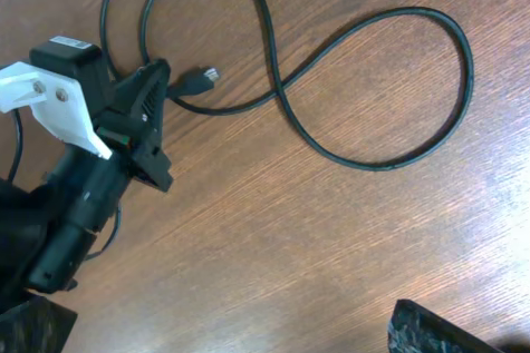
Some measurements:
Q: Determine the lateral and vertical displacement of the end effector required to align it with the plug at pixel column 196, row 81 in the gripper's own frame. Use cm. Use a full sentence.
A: The in-plane displacement between the gripper axis and the plug at pixel column 196, row 81 amounts to 2.5cm left and 2.5cm up.
